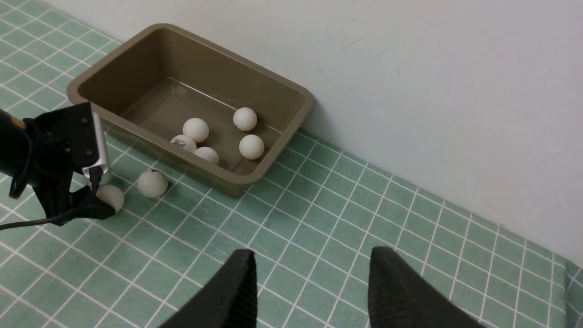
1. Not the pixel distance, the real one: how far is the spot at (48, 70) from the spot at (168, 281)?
17.4 in
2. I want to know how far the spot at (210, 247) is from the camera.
22.3 in
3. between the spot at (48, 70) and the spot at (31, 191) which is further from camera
the spot at (48, 70)
